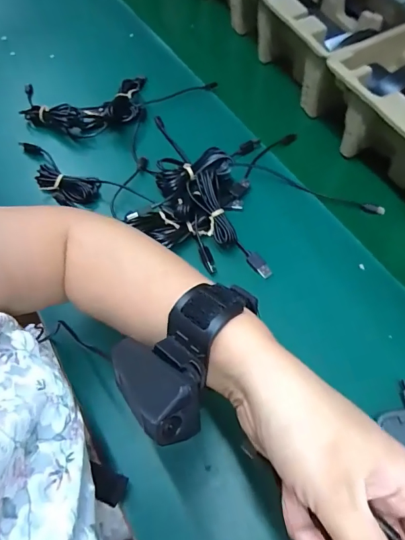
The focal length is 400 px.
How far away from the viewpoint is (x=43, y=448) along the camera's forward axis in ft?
0.776

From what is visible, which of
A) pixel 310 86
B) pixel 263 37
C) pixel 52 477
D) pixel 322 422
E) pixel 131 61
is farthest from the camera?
pixel 131 61

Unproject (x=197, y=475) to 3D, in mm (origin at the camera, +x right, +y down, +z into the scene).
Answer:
(-5, 183, 367)

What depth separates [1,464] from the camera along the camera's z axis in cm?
20.2

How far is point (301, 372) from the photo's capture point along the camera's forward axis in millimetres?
204

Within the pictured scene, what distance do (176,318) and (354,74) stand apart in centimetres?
37.0

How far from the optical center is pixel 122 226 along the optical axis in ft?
0.968

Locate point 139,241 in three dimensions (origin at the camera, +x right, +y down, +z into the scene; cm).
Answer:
(-4.5, -2.1, 28.2)

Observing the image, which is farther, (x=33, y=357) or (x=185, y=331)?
(x=33, y=357)

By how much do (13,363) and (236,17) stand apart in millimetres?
638

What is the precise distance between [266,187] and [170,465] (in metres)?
0.328

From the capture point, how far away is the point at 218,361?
0.728ft

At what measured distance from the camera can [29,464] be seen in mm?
227

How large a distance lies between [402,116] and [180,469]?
411mm

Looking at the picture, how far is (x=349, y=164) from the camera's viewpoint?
20.62 inches

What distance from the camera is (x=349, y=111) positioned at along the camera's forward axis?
0.469 meters

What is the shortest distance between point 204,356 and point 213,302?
1.22 inches

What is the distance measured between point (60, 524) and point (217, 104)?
548mm

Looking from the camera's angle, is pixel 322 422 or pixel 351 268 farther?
pixel 351 268

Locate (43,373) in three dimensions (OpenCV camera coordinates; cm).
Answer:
(-10.3, 6.6, 25.8)

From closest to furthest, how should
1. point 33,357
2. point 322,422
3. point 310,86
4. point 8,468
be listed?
1. point 322,422
2. point 8,468
3. point 33,357
4. point 310,86

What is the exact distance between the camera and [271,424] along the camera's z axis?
18.9 centimetres
